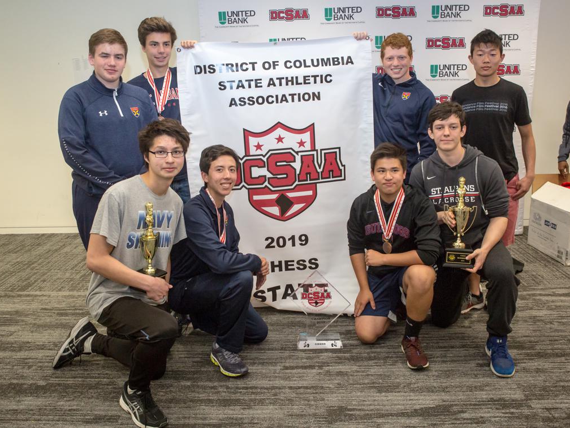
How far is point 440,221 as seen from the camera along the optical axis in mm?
2640

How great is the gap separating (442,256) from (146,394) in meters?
1.68

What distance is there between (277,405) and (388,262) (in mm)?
926

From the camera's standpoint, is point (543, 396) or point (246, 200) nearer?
point (543, 396)

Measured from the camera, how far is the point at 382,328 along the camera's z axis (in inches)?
107

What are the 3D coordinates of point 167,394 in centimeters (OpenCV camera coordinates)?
(-55, 85, 228)

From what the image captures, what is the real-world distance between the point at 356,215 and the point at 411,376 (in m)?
0.88

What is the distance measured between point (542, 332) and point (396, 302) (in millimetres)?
850

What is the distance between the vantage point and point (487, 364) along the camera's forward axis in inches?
97.1

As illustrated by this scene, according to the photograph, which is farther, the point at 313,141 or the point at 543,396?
the point at 313,141

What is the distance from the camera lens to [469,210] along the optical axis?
254 cm

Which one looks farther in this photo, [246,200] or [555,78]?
[555,78]

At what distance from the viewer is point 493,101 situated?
322 cm

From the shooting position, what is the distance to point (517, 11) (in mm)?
4463

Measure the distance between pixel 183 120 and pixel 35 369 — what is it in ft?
5.16

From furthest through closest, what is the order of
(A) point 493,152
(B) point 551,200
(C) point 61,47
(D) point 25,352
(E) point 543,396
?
1. (C) point 61,47
2. (B) point 551,200
3. (A) point 493,152
4. (D) point 25,352
5. (E) point 543,396

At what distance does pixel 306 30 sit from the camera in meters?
4.64

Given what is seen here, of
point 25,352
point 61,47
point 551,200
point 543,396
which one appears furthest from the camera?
point 61,47

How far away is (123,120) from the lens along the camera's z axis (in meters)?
2.66

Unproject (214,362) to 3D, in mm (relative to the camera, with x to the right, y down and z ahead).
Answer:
(-367, 770, 2529)

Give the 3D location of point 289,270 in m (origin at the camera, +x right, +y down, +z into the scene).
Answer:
(0.03, 0.36, 3.09)

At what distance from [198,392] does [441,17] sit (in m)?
3.95

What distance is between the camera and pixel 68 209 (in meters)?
5.33
